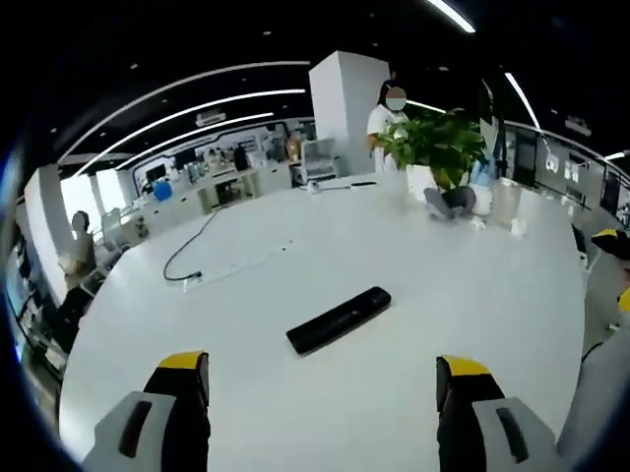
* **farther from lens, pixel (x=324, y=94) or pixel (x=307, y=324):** pixel (x=324, y=94)
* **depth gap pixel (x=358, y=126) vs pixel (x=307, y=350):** 246.7 centimetres
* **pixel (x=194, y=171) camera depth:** 381.2 centimetres
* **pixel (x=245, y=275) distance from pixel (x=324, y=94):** 356.3 centimetres
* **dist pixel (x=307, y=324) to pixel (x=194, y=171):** 507.6 centimetres
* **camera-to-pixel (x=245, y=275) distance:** 38.7 centimetres
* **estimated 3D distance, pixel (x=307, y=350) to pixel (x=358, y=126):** 325.9 centimetres
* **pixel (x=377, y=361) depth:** 21.0 centimetres
